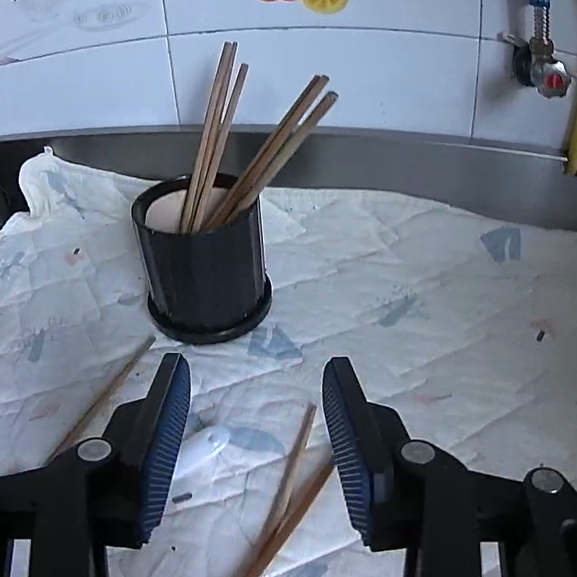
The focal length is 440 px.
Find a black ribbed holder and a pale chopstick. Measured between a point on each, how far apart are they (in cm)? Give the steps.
Black ribbed holder: at (208, 279), depth ≈ 33.3 cm
Pale chopstick: at (313, 488), depth ≈ 24.4 cm
Gap in the image plane ≈ 14.3 cm
Depth gap = 33.3 − 24.4 = 8.9 cm
Distance = √(gap in the image plane² + depth gap²) = √(14.3² + 8.9²) = 16.8 cm
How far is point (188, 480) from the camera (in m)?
0.258
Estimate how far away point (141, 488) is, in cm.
6.6
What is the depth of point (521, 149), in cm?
38.5
